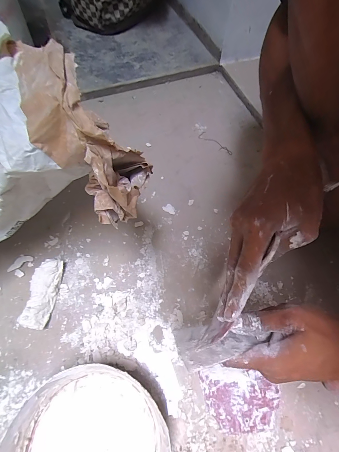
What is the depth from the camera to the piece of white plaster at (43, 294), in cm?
38.4
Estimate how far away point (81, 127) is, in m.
0.18
